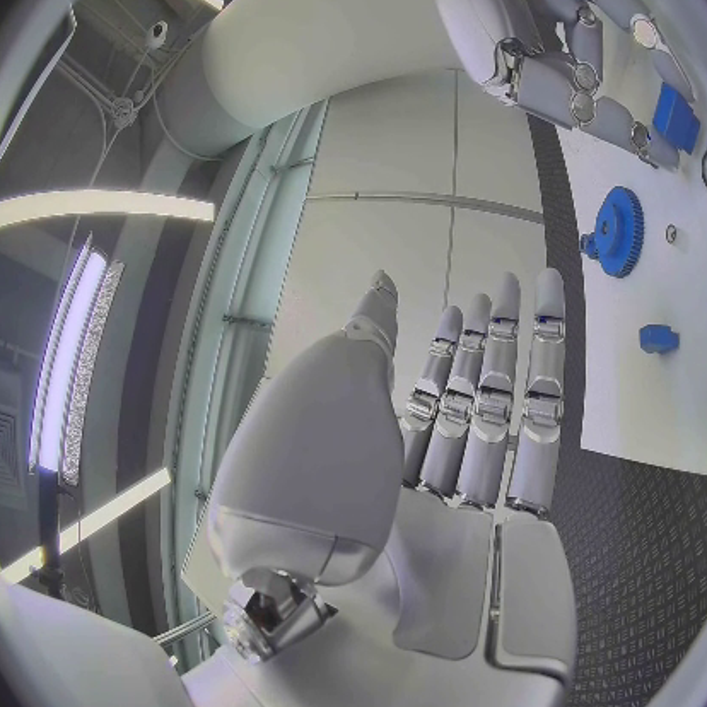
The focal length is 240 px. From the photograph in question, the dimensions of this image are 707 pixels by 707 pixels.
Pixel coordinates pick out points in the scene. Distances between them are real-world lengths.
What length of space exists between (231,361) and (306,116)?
6.957 ft

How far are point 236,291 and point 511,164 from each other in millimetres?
2220

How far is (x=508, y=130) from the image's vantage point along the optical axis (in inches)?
38.68

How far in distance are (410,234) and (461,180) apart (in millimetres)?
410

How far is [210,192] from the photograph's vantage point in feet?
6.276

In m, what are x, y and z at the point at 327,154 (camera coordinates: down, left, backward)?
(-1.218, 0.223, -1.536)

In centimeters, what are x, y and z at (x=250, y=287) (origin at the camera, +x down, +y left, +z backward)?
(-45.4, 90.4, -189.6)

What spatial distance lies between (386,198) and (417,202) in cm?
19.5

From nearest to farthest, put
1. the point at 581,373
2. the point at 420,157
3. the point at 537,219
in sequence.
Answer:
1. the point at 581,373
2. the point at 537,219
3. the point at 420,157

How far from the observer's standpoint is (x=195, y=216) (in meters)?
1.233

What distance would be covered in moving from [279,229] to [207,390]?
1.292 m

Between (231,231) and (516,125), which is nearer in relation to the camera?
(516,125)

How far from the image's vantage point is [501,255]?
0.949 m

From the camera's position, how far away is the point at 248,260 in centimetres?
193.9

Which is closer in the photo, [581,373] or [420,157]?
[581,373]

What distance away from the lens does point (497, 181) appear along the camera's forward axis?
99.0 centimetres

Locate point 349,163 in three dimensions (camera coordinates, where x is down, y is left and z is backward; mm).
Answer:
(-1070, 47, -1430)

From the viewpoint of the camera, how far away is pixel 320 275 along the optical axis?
140.2 cm

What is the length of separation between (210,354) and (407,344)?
170.8 centimetres

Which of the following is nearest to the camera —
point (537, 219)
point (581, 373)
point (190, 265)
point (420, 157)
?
point (581, 373)

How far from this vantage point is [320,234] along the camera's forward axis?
1456 millimetres

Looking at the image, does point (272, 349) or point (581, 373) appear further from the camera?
point (272, 349)

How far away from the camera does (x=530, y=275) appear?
87.5 centimetres
